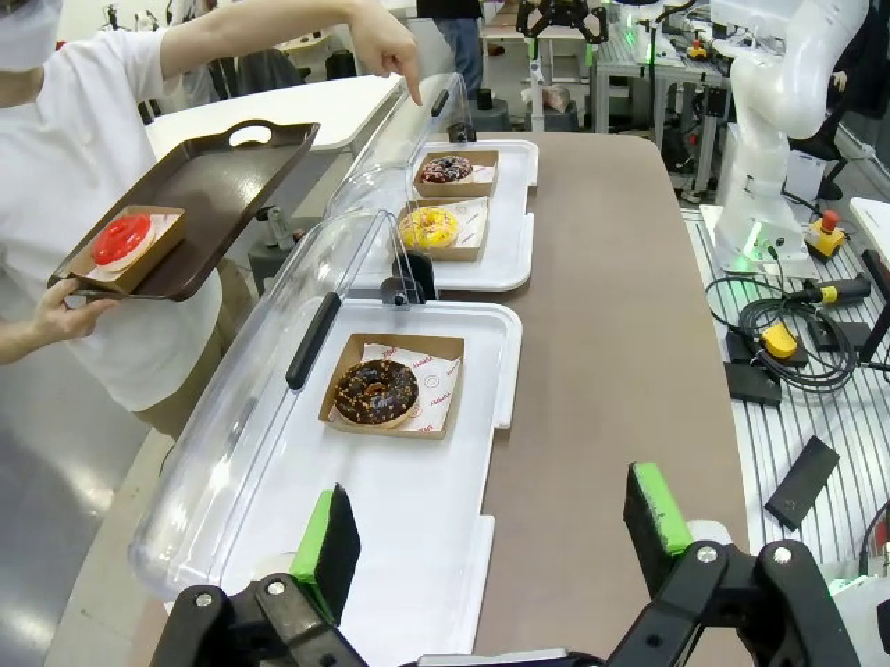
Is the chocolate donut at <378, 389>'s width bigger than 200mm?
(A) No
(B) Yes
A
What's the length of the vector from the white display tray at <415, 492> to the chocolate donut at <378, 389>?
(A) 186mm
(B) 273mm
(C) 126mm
C
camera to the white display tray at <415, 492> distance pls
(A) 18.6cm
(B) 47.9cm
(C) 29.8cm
B
